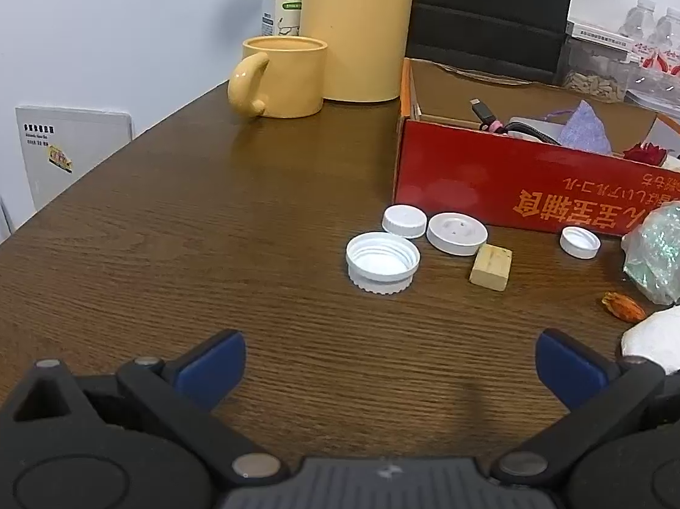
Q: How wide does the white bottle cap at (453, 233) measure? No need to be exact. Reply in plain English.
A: I'd put it at 0.04 m.
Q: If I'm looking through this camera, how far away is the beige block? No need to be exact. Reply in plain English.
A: 0.26 m.
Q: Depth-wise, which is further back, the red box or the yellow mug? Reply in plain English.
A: Farther: the yellow mug
